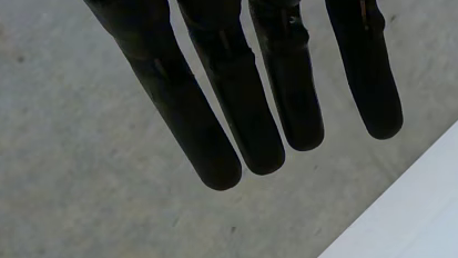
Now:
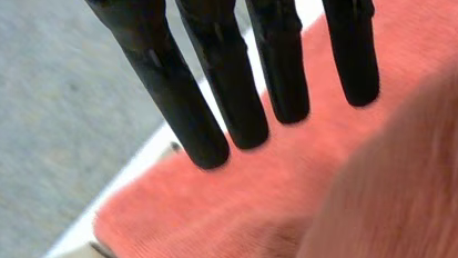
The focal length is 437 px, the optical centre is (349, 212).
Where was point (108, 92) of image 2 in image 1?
[259, 235]
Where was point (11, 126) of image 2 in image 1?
out of view
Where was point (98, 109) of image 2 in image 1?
[247, 251]
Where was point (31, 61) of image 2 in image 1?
[200, 206]
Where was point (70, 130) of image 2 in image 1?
out of view
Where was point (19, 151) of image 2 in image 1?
out of view
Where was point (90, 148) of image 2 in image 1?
out of view
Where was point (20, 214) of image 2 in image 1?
out of view
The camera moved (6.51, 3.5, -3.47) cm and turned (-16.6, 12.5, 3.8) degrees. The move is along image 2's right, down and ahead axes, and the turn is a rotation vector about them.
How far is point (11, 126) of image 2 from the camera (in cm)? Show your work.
In image 1: out of view, so can't triangulate
Depth ≈ 48.9 cm
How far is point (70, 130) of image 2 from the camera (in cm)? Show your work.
In image 1: out of view, so can't triangulate
Depth ≈ 52.1 cm
